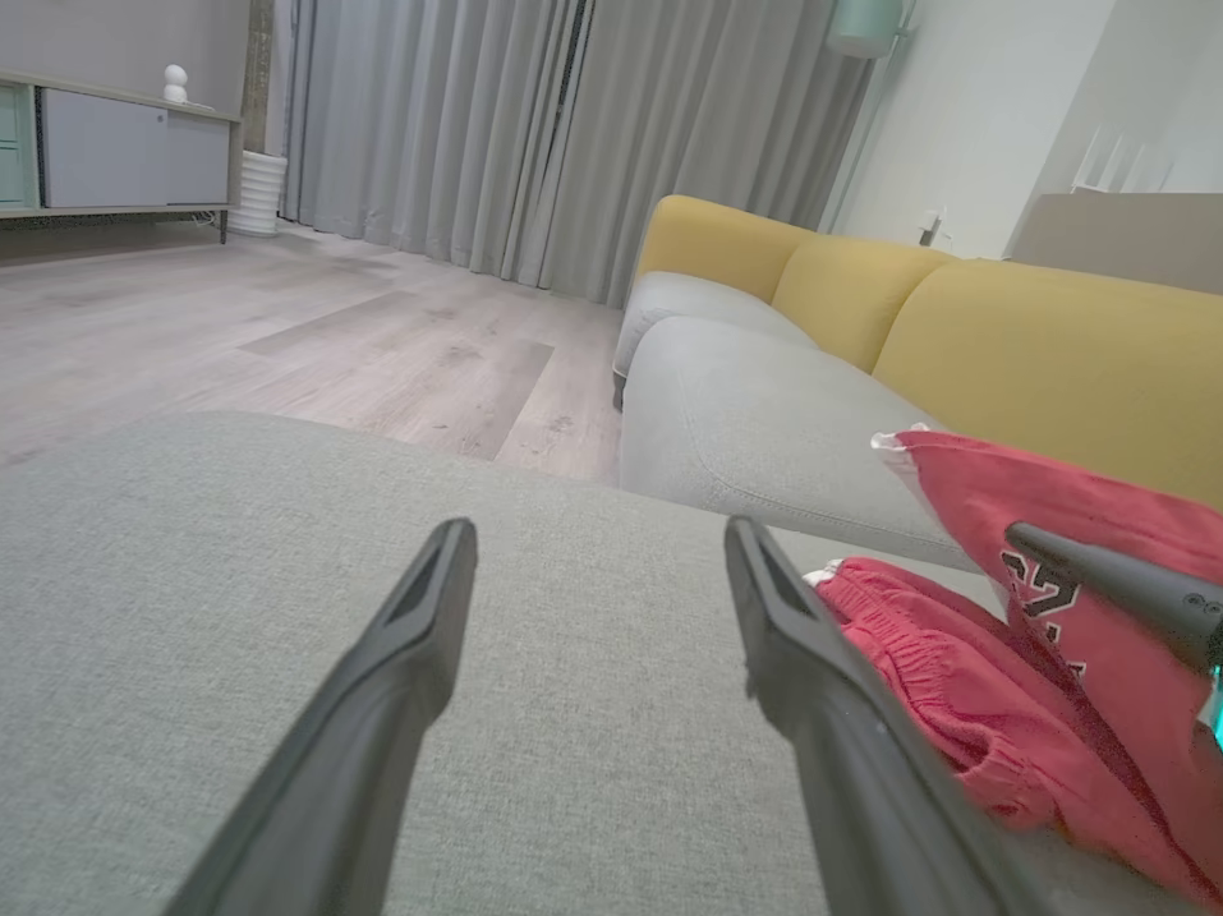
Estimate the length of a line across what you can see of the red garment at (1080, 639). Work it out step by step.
Physical span ≈ 13.9 cm
Endpoints: (1004, 820), (1145, 490)
Span in the image = √((1145 - 1004)² + (820 - 490)²) = 359 px
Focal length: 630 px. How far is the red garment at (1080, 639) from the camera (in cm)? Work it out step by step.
Depth = focal length × physical span / span in the image = 630 × 13.9 / 359 = 24.4 cm
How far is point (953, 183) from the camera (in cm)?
204.7
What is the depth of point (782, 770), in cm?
24.1
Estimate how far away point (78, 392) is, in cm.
114.6
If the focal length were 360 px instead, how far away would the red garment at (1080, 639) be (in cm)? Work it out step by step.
Depth = focal length × physical span / span in the image = 360 × 13.9 / 359 = 13.9 cm
